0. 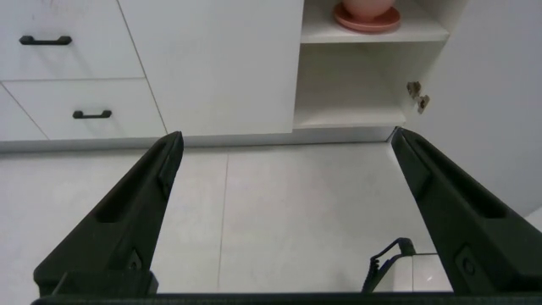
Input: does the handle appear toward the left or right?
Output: left
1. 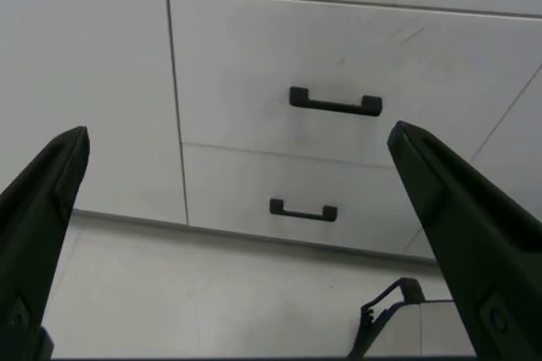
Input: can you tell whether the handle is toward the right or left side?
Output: right
